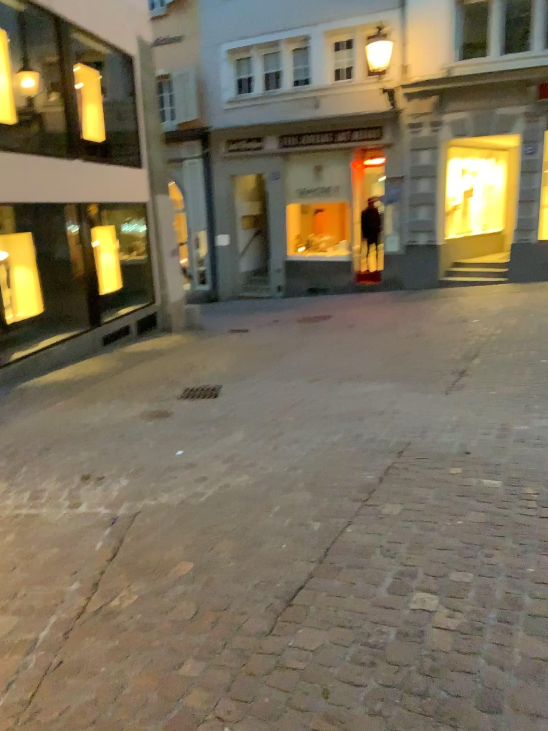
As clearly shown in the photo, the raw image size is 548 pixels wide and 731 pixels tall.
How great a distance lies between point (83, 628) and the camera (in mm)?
2293

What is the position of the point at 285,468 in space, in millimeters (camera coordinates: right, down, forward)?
(77, 678, 3719)

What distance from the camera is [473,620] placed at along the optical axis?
2.06 meters

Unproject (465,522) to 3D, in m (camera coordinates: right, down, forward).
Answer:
(0.87, 0.75, 2.75)

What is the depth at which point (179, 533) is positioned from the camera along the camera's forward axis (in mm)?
2979

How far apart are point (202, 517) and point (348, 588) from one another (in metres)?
1.04

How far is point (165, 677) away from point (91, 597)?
2.12 feet

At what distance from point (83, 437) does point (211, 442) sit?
3.49 feet

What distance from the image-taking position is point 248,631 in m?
2.16

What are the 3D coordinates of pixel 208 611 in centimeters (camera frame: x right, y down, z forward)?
(-25, 97, 232)

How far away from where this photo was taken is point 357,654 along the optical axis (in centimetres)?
197

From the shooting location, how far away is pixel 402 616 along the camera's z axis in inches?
83.7

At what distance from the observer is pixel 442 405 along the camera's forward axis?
4594 mm

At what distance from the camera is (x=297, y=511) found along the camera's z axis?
122 inches

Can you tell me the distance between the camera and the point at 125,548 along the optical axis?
288 centimetres

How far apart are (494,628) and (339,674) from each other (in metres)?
0.54

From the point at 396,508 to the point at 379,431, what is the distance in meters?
1.23
